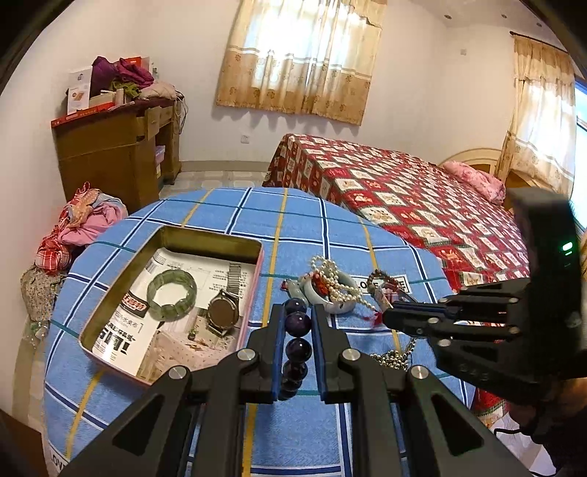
**Find the distance between the wooden cabinet at [117, 154] and the pink tin box at [109, 323]. Use centimetres.**
Around 109.5 centimeters.

**Is the wooden cabinet at [117, 154] more than 30 centimeters from where the picture was taken?**
Yes.

**What distance is the red patterned cover at [403, 198] from the camera at in centimetres?**
Around 64.8 centimeters.

**Let me know whether the round table at [301, 235] is farther from the camera than 17 centimeters.**
Yes.

**what depth is the wristwatch at [223, 312] at
Use centimetres.**
Around 21.0 centimeters.

